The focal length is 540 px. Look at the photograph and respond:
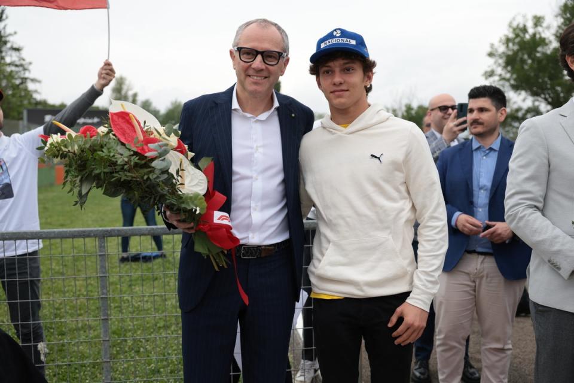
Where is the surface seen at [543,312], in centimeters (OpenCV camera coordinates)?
(125, 59, 265)

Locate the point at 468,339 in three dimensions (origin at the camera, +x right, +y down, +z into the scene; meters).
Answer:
(1.74, 1.41, 5.18)

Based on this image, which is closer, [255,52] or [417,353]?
[255,52]

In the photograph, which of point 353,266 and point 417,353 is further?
point 417,353

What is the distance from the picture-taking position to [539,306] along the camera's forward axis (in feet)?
8.80

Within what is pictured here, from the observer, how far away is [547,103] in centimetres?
5531

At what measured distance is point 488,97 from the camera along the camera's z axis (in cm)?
440

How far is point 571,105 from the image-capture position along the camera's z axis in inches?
106

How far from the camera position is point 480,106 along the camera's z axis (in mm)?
4359

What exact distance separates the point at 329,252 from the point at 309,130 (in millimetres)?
763

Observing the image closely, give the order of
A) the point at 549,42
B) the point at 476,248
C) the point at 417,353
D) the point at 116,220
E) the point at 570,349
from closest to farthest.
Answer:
1. the point at 570,349
2. the point at 476,248
3. the point at 417,353
4. the point at 116,220
5. the point at 549,42

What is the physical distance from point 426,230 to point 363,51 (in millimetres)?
958

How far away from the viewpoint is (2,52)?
3994 cm

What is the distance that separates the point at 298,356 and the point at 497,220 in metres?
2.36

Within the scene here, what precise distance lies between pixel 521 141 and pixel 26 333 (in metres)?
3.69

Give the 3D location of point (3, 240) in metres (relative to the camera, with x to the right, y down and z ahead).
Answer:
(-1.92, 0.33, 3.68)

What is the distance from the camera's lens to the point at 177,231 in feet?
13.0

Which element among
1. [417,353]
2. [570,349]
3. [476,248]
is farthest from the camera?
[417,353]

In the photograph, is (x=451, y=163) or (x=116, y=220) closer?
(x=451, y=163)

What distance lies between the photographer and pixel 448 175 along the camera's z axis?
14.1 feet

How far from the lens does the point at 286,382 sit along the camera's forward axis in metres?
3.43

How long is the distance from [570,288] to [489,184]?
1.70m

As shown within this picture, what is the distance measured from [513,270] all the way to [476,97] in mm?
1440
